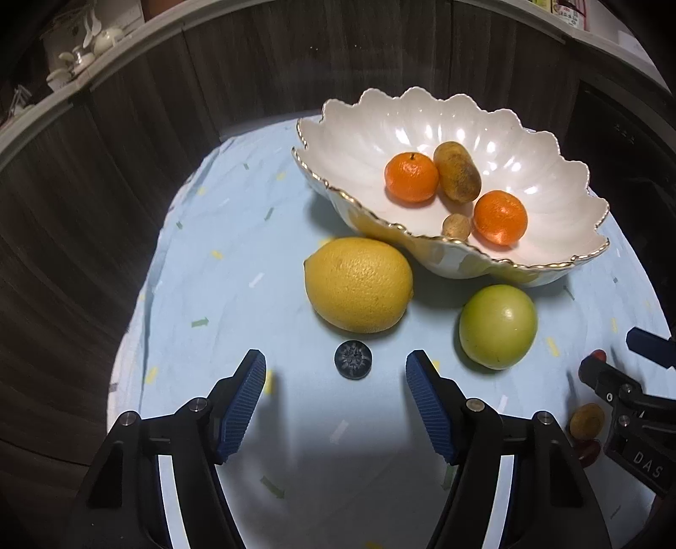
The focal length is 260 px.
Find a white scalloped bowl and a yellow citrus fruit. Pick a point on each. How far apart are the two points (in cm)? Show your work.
White scalloped bowl: pixel (346, 153), depth ≈ 22.9 cm
Yellow citrus fruit: pixel (358, 281), depth ≈ 12.3 cm
Gap in the image plane ≈ 12.8 cm
Depth gap = 22.9 − 12.3 = 10.6 cm
Straight-line distance = √(gap in the image plane² + depth gap²) = √(12.8² + 10.6²) = 16.6 cm
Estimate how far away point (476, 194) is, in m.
0.172
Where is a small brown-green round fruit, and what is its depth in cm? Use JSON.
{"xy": [459, 174], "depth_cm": 16.6}
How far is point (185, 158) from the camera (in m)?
0.575
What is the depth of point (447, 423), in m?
0.069
